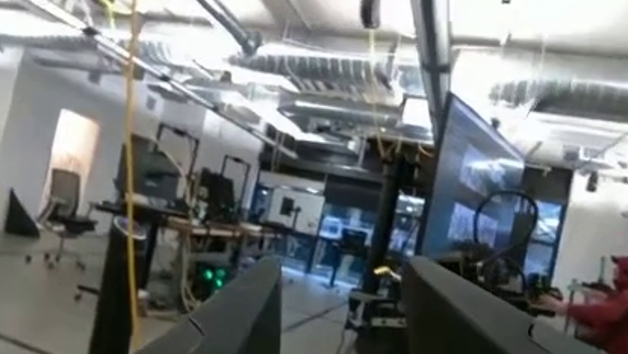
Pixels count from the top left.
From this vantage point, how far off is the spot at pixel (357, 150)?
Answer: 5.81 m
From this vantage point, how far off is the spot at pixel (589, 56)?
Answer: 4.17 m
From this vantage point, how far off is the spot at pixel (616, 70)?
Answer: 4.12 m
From this vantage point, how far off is the spot at pixel (215, 345)?
Answer: 0.06 m
From this vantage point, how far off is the spot at pixel (32, 34)?
Answer: 5.52 m
From this vantage point, how far off is the spot at pixel (186, 247)?
Answer: 5.05 m
